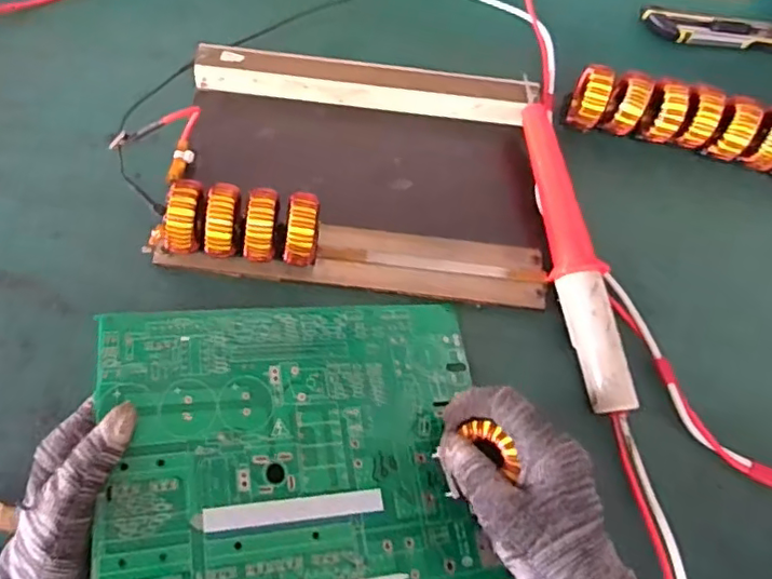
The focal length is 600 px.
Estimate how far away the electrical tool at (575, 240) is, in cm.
46.9
